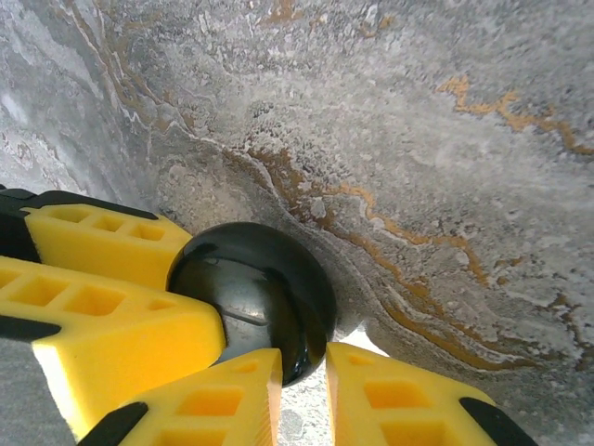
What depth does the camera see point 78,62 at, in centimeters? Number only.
15.1
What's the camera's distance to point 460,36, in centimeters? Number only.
6.7
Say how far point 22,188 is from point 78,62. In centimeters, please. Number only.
12.4
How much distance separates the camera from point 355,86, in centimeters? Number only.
8.2
